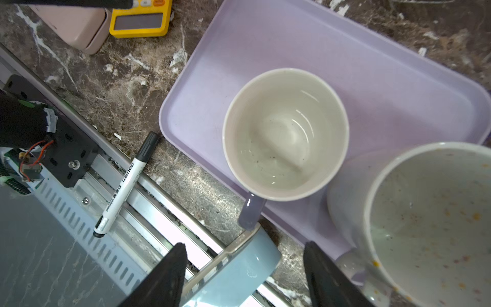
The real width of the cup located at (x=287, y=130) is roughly 0.087 meters.
